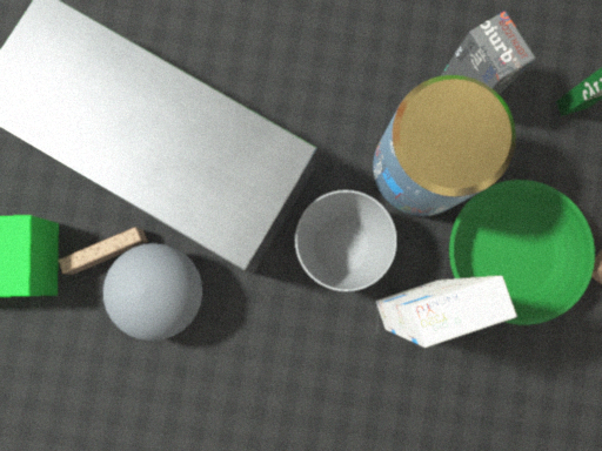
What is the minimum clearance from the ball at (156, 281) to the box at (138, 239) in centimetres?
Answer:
0.7 cm
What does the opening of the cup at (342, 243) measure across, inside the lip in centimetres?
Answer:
6.5 cm
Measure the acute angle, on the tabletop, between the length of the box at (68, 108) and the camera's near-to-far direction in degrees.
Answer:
60 degrees
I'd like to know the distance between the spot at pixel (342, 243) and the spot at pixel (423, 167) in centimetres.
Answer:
12.1 cm
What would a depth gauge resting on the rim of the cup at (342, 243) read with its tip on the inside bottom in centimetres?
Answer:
5.4 cm
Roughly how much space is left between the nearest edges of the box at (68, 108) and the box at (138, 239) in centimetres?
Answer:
1.3 cm
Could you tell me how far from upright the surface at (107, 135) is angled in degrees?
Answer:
90 degrees
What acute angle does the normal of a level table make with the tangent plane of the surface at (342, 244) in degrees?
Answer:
90 degrees
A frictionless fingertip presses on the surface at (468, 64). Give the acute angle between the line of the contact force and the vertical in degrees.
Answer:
90 degrees
